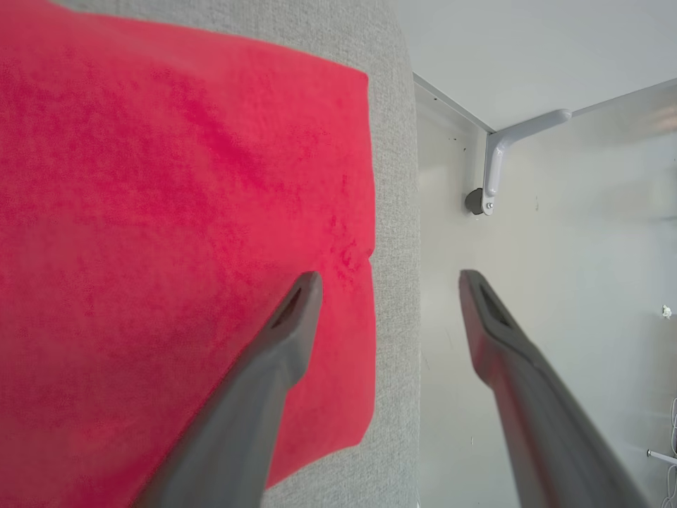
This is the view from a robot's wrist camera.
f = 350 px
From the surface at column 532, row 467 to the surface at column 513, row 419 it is 10 millimeters.
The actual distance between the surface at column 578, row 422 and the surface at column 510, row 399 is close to 13 millimeters.
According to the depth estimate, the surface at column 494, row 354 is 79 millimeters from the camera.
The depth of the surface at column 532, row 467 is 59 millimeters.
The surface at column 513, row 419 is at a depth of 68 millimeters.
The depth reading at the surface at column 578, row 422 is 59 millimeters.
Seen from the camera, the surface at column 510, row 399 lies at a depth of 70 millimeters.
